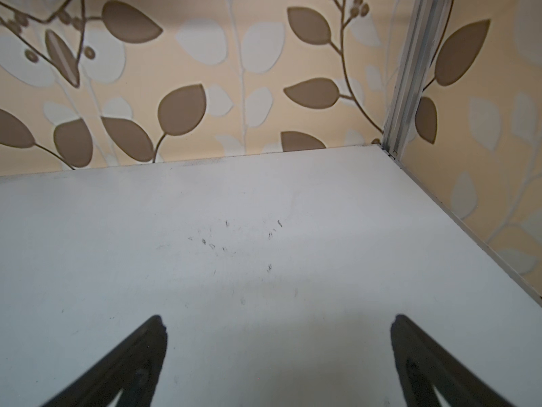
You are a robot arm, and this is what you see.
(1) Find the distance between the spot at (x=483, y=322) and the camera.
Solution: 0.195 m.
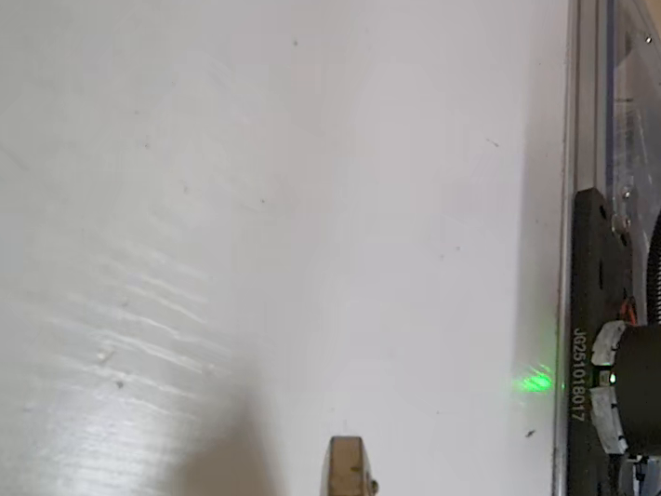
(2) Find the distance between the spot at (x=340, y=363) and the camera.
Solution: 0.173 m.
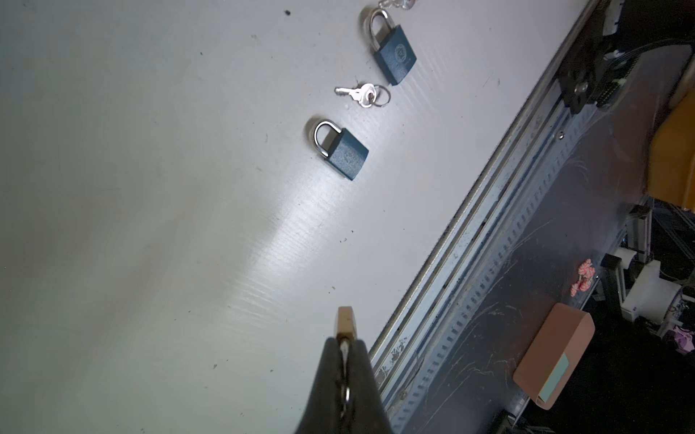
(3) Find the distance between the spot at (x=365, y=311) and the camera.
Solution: 0.229 m.
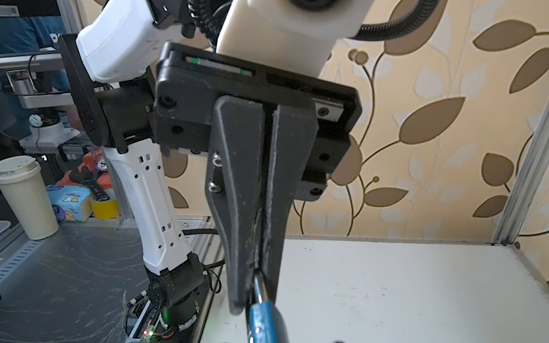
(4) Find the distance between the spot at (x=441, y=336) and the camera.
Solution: 0.541 m.
